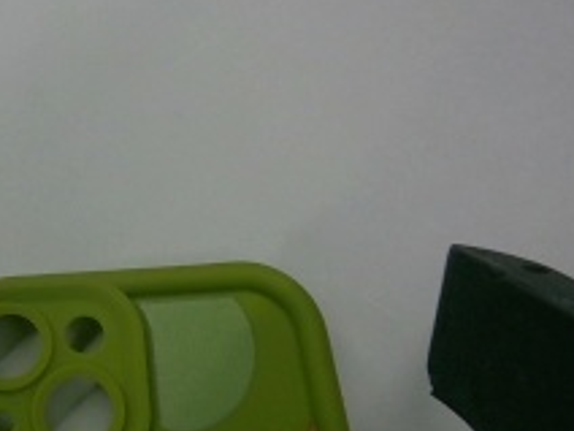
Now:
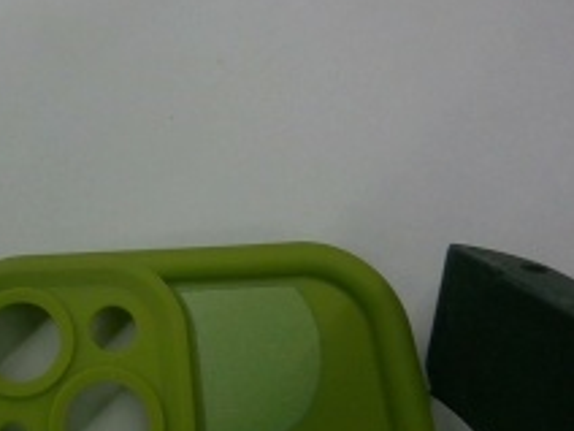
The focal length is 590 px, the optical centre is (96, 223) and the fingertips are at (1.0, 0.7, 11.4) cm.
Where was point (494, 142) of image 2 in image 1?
[417, 172]
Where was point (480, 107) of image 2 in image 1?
[408, 142]
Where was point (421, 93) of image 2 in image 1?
[357, 132]
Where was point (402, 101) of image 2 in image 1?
[340, 139]
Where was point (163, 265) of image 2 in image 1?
[126, 282]
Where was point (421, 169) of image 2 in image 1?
[351, 198]
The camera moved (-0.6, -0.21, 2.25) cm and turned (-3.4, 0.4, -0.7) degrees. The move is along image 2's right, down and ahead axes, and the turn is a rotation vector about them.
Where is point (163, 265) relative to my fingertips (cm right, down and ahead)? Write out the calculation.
In image 1: (126, 282)
Lens distortion: small
Corrected for the turn = (126, 282) rotated by (3.4, -0.4, 0.7) degrees = (121, 247)
Shift in x = 121 − 163 = -42 px
Pixels from centre = 121 − 96 = 25 px
Depth = (focal length × move right − pixels from centre × move ahead) ÷ shift = (590 × (-0.6) − 25 × 2.25) ÷ (-42) = (-354 − 56.25) ÷ (-42) = -410.25 ÷ (-42) = 9.8 cm
Right of the camera = (x − centre x) × depth ÷ focal length = (163 − 96) × 9.8 ÷ 590 = 1.1 cm
Down from the camera = (y − centre y) × depth ÷ focal length = (265 − 223) × 9.8 ÷ 590 = 0.7 cm
From the fingertips = (right, down, depth) − fingertips = (1.1, 0.7, 9.8) − (1.0, 0.7, 11.4) = (0.1, 0.0, -1.6) cm
Between the fingers? yes
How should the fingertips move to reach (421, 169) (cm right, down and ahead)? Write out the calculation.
In image 1: (351, 198)
Lens distortion: small
Corrected for the turn = (351, 198) rotated by (3.4, -0.4, 0.7) degrees = (348, 166)
Shift in x = 348 − 421 = -73 px
Pixels from centre = 348 − 96 = 252 px
Depth = (focal length × move right − pixels from centre × move ahead) ÷ shift = (590 × (-0.6) − 252 × 2.25) ÷ (-73) = (-354 − 567) ÷ (-73) = -921 ÷ (-73) = 12.6 cm
Right of the camera = (x − centre x) × depth ÷ focal length = (421 − 96) × 12.6 ÷ 590 = 6.9 cm
Down from the camera = (y − centre y) × depth ÷ focal length = (169 − 223) × 12.6 ÷ 590 = -1.2 cm
From the fingertips = (right, down, depth) − fingertips = (6.9, -1.2, 12.6) − (1.0, 0.7, 11.4) = (5.9, -1.9, 1.2) cm
Between the fingers? no
